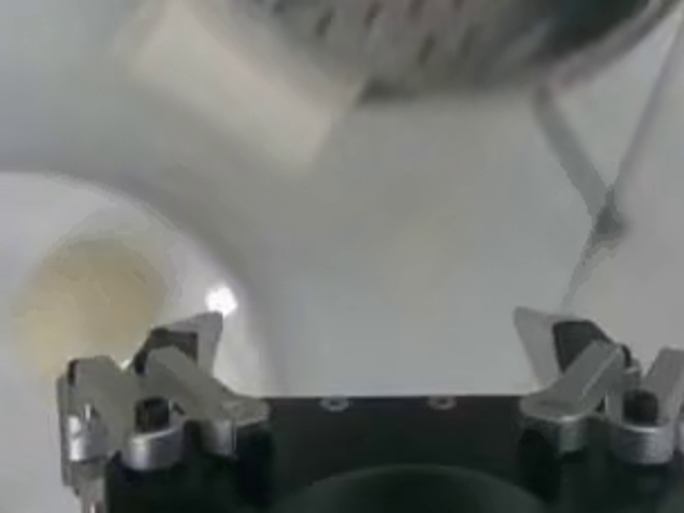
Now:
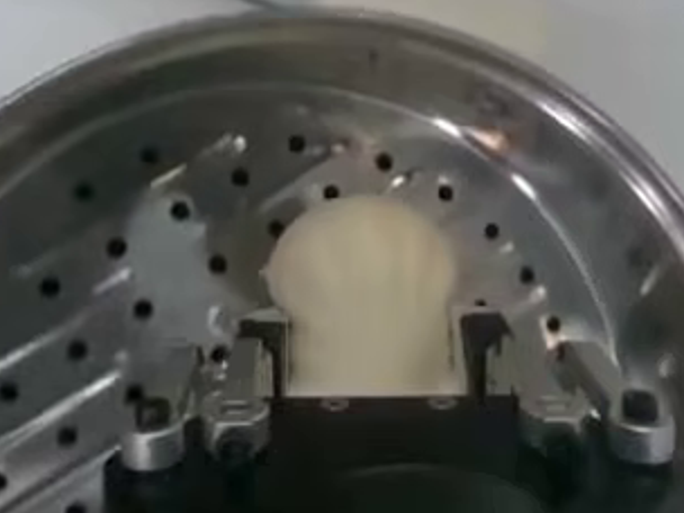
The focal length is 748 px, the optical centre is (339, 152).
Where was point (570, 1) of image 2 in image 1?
out of view
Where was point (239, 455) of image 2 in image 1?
on the gripper
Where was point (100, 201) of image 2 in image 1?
out of view
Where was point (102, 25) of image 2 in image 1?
out of view
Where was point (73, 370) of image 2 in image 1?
out of view
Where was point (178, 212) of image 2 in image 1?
out of view
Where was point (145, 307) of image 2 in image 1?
out of view
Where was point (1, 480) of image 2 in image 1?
out of view
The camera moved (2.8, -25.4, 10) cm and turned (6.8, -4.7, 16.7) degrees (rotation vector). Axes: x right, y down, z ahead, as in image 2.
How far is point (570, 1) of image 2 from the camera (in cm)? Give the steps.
Match in image 1: out of view, so can't triangulate
Estimated depth: about 46.8 cm
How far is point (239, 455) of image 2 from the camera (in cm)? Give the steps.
Match in image 1: it moves with the camera, so can't triangulate
Estimated depth: about 14.7 cm
